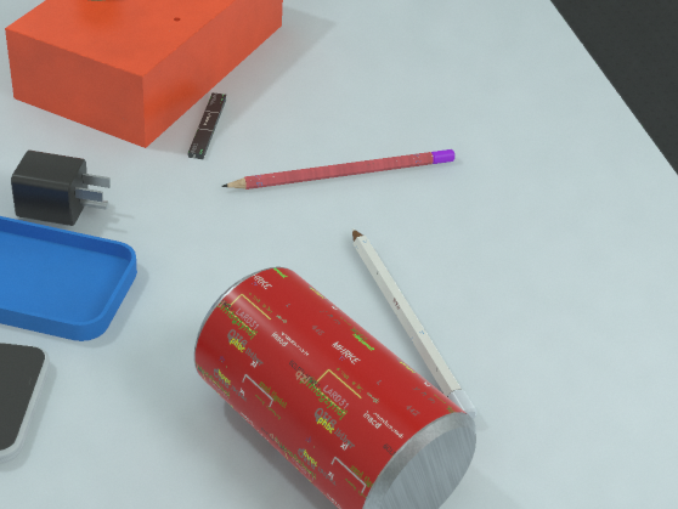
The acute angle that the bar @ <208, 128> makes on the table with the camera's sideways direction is 82°.
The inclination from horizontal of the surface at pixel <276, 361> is 40°.
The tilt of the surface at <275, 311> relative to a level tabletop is 12°.
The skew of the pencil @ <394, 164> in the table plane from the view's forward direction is 69°.
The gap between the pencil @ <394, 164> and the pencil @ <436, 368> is 5.0 centimeters.
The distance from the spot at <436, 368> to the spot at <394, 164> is 16.9 centimeters.
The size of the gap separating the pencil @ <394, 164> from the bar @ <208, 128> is 3.1 centimeters.
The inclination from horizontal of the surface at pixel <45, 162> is 0°.
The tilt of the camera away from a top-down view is 49°.
